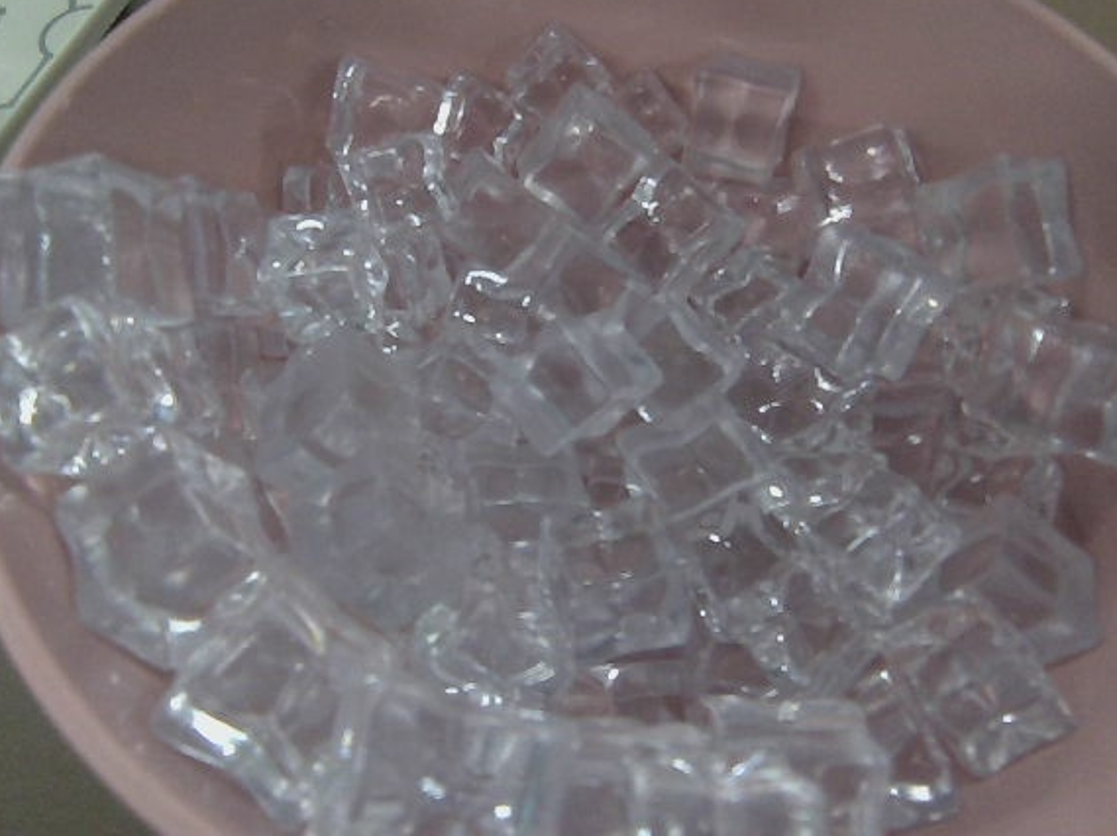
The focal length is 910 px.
I need the width of the ice at pixel (743, 95). In cm, please.

2.3 centimetres

